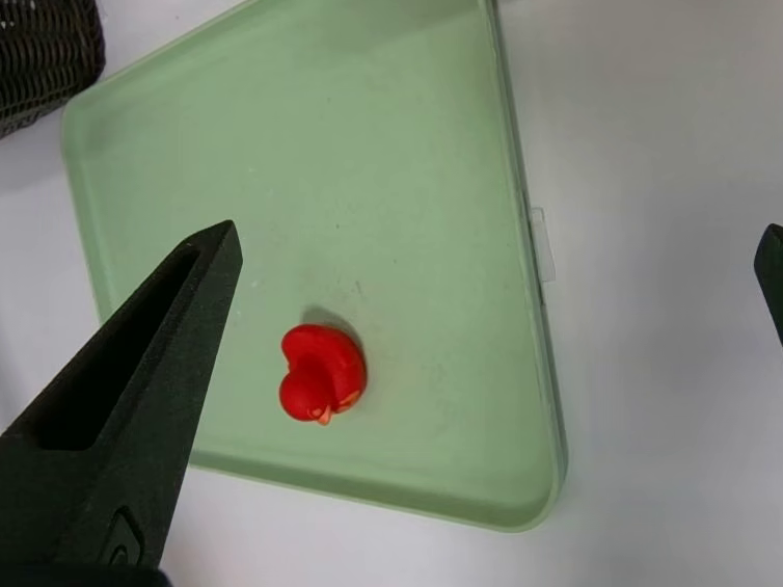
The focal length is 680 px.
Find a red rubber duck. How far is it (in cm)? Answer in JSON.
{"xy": [323, 384], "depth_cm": 33.4}
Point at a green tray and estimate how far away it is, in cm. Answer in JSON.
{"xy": [309, 123], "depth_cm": 34.7}
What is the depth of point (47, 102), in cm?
45.0
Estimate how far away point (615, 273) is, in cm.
26.0
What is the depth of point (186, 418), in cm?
9.8
